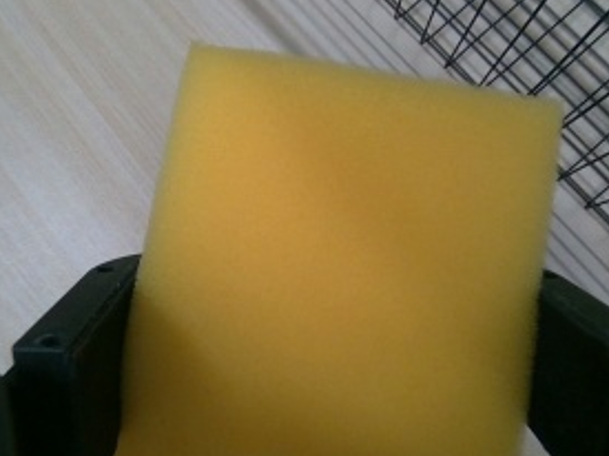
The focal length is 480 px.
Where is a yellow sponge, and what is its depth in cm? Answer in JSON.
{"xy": [326, 359], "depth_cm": 8.0}
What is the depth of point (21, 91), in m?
0.182
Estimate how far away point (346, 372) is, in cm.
8.0
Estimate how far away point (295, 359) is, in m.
0.080
